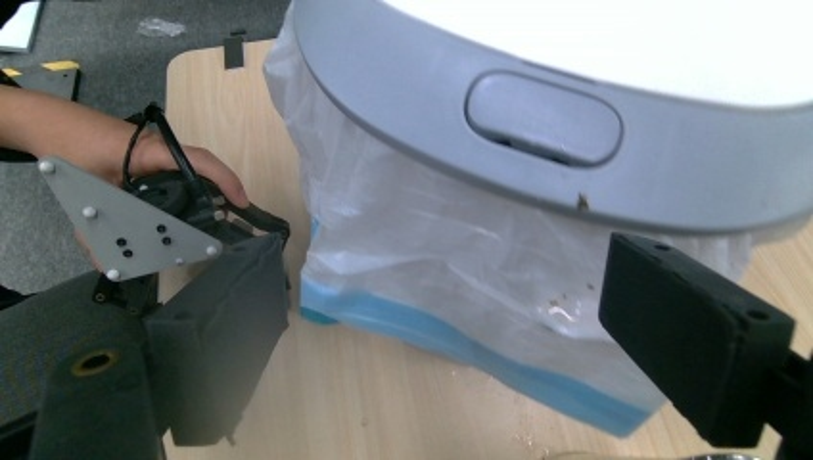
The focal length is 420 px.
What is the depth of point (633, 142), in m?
0.11
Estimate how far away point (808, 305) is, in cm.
34.8
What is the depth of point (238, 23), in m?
1.40
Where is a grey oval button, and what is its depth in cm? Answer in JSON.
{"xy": [532, 115], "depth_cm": 11.0}
